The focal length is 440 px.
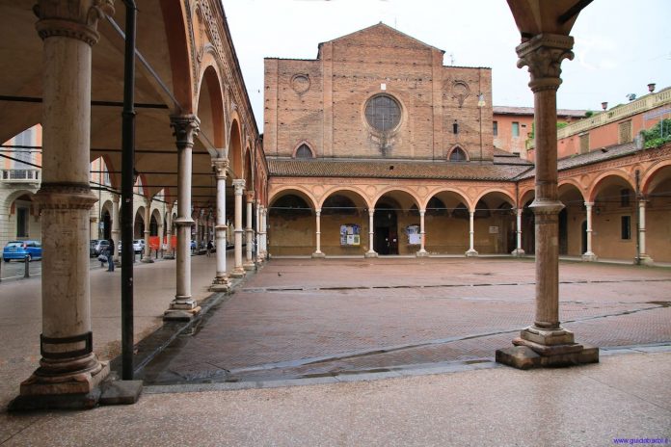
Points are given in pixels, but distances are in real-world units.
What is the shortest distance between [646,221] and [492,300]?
21.3 metres

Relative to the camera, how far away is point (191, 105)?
709 cm

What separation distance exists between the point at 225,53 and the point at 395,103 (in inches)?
1142

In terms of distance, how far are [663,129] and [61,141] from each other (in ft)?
89.1

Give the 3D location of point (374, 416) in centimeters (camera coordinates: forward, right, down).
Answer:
(307, 27, 134)

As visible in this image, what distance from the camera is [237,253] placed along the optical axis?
1416 cm

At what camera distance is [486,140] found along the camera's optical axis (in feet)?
125

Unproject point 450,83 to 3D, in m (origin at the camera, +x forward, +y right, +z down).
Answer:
(38.16, 9.91, -12.06)

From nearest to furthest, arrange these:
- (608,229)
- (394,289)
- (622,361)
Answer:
(622,361) → (394,289) → (608,229)

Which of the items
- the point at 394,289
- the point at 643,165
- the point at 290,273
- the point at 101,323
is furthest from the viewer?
the point at 643,165

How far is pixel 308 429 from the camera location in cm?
285

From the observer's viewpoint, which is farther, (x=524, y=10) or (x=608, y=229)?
(x=608, y=229)

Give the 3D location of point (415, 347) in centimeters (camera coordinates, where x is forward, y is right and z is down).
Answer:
(564, 101, 158)

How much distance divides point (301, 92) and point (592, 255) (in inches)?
947

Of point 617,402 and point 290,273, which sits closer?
point 617,402

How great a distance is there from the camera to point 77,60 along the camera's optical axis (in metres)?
3.33

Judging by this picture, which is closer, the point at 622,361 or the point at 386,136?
the point at 622,361

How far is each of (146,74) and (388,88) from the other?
3294 cm

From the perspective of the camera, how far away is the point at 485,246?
118 feet

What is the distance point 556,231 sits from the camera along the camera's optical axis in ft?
15.0

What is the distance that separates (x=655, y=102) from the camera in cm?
2625

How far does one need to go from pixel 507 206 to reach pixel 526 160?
637 centimetres

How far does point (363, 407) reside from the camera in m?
3.25
